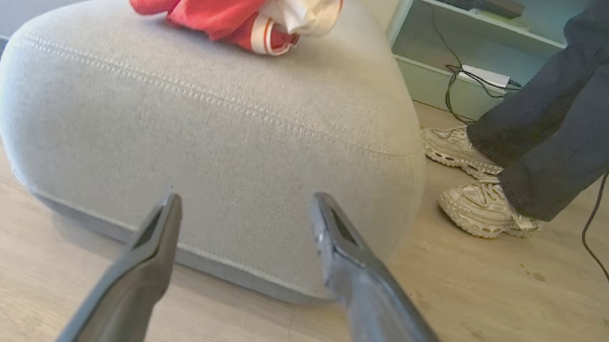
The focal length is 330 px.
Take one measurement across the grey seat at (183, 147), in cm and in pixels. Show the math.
Physical size ≈ 54.2 cm
Edge pixels: (3, 143), (422, 154)
Apparent size = √((422 − 3)² + (154 − 143)²) = 419 px
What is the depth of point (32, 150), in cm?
43.0
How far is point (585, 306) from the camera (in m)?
0.72
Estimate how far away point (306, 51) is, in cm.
44.3
